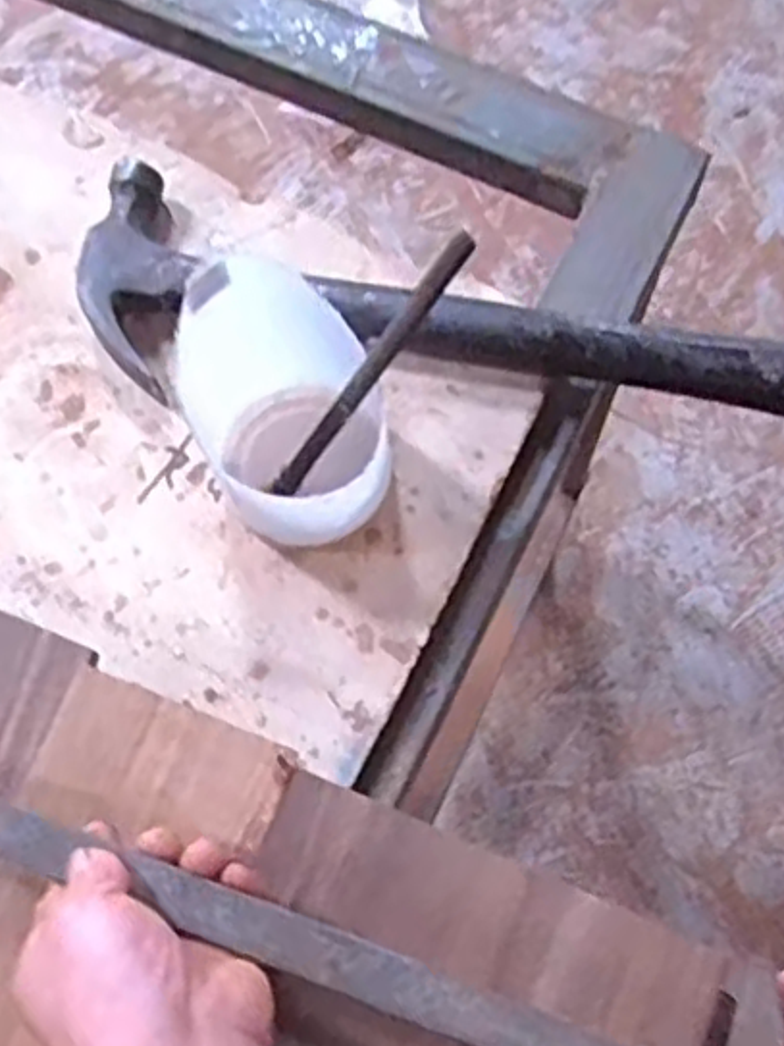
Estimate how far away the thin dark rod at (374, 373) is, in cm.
52.5
